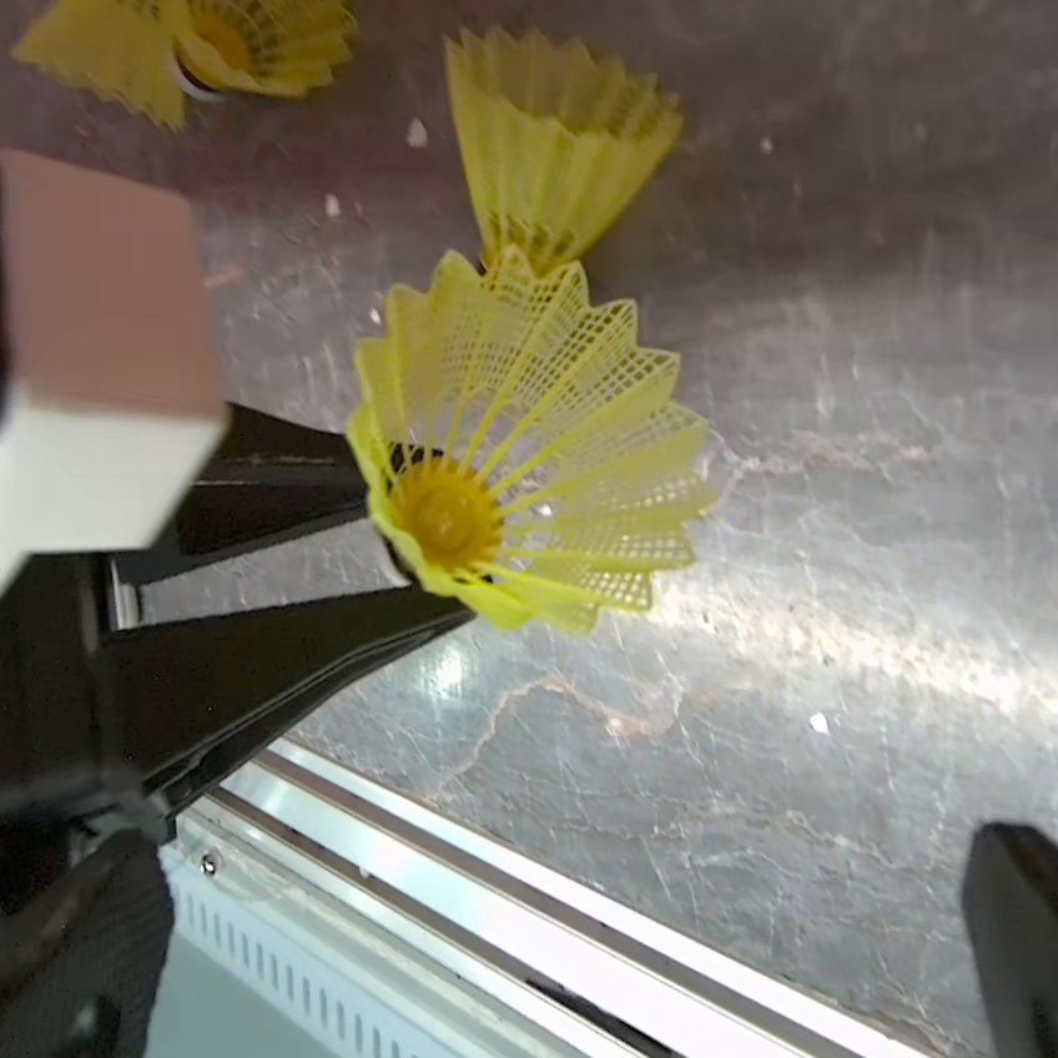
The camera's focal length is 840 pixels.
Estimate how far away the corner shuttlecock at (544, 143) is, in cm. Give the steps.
Physical size ≈ 6.3 cm
Edge pixels: (463, 159), (681, 118)
Size in the image = sqrt((681 - 463)^2 + (159 - 118)^2) = 222 px
Distance = focal length * physical size / size in the image = 840 * 6.3 / 222 = 23.8 cm
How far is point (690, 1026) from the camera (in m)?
0.269
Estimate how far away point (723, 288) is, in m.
0.237
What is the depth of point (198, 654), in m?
0.143
